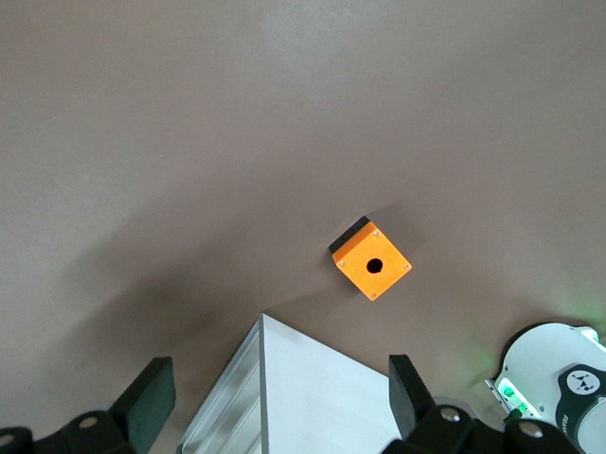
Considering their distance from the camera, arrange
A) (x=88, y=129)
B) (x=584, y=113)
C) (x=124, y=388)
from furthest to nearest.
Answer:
(x=124, y=388), (x=584, y=113), (x=88, y=129)

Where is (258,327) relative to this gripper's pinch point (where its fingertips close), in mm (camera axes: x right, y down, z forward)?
(-57, 86, 372)

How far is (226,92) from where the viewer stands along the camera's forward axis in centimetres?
45.1

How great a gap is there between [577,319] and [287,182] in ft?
1.77

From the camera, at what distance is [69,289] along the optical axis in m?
0.51

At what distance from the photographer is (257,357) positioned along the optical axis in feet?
1.54

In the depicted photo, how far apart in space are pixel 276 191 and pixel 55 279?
1.078ft

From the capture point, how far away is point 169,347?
1.799 ft

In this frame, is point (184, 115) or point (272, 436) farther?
point (184, 115)

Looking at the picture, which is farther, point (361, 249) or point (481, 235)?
point (481, 235)

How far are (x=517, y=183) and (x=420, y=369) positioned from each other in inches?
13.08

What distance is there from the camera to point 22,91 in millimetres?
427

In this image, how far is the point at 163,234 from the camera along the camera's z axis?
0.50 meters

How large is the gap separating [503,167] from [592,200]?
0.522 feet

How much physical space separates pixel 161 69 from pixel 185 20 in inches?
2.46

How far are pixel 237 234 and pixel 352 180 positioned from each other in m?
0.17

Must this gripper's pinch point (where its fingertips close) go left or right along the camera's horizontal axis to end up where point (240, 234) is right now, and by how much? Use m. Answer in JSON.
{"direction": "left", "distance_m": 0.079}

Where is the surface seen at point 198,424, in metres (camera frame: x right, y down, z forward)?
(-0.162, 0.297, 0.552)

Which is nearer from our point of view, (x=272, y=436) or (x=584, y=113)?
(x=272, y=436)

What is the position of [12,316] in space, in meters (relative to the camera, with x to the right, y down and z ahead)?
(-0.411, 0.124, 0.509)

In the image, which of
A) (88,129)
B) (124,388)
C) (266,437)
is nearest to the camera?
(266,437)

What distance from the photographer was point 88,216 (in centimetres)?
47.9

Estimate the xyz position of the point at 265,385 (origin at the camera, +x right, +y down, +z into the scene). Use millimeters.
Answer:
(-42, 167, 388)

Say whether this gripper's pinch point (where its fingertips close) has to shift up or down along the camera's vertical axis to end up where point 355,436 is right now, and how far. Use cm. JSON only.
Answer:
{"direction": "down", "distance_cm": 17.0}

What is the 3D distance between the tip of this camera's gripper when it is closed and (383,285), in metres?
0.34

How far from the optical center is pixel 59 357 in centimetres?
53.5

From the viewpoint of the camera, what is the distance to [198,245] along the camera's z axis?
0.51 m
